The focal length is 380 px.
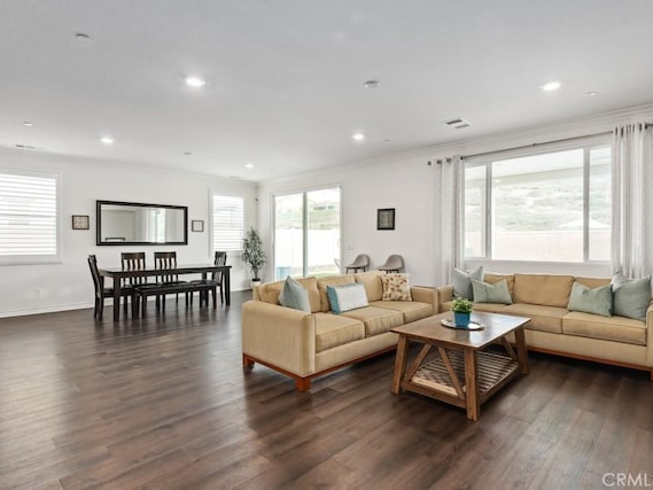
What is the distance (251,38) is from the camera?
279 cm

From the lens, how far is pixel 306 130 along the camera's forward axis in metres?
5.12

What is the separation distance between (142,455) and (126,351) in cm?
235

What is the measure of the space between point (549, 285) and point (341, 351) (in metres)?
2.81

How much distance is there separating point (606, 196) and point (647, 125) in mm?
869

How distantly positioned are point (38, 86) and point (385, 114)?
3.57 metres

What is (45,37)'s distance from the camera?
9.13 ft

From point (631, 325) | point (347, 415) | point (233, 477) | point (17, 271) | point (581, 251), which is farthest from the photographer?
point (17, 271)

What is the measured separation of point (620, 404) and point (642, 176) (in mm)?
2774

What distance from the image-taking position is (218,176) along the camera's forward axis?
8.62 metres

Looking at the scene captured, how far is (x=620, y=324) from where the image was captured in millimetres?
3461

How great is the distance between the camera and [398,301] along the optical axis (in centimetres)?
478

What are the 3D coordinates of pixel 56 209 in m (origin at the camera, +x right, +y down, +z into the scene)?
(-4.69, -0.62, 6.65)

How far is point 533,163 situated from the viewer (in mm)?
5144

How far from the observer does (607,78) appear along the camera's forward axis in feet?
11.4

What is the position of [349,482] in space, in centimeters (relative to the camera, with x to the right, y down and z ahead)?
(12, 123, 194)

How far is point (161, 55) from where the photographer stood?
10.0ft

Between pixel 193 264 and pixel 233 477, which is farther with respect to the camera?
pixel 193 264

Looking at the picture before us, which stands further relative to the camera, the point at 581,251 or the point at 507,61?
the point at 581,251

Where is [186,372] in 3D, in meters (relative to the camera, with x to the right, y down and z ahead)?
(-1.32, 1.21, 3.59)

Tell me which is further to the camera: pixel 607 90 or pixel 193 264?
pixel 193 264

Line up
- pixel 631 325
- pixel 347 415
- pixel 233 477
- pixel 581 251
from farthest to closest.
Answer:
pixel 581 251 > pixel 631 325 > pixel 347 415 > pixel 233 477

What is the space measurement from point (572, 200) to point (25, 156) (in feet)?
27.5
